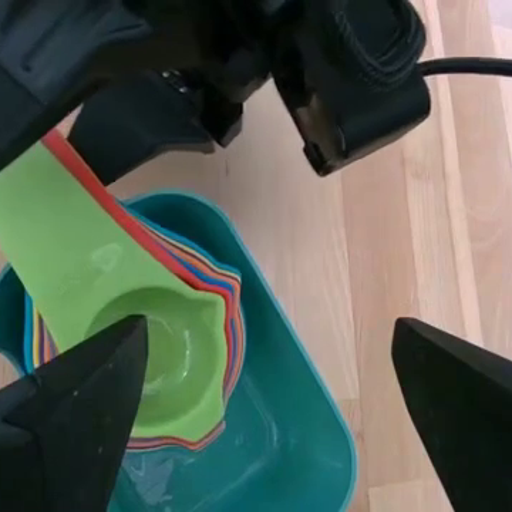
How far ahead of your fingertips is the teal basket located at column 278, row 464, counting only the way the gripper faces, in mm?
78
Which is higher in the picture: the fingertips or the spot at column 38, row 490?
the fingertips
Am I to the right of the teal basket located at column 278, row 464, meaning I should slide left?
nope
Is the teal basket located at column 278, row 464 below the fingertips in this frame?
yep
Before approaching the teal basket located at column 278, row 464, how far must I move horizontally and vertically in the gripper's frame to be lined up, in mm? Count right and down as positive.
(13, 117)
